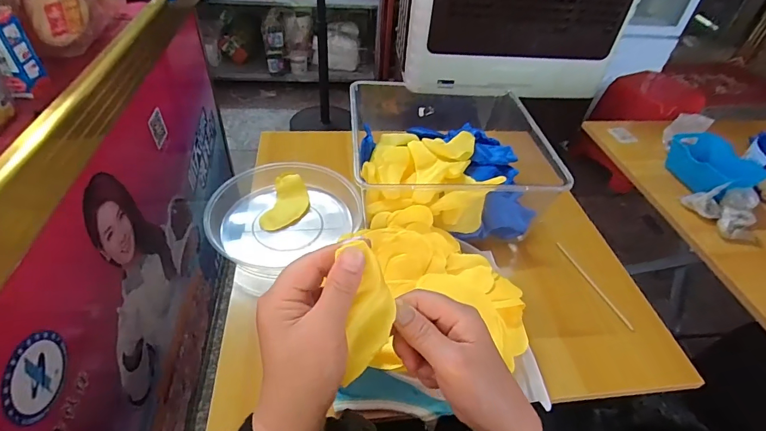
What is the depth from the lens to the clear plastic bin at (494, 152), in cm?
67.1
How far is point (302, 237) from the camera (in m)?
0.647
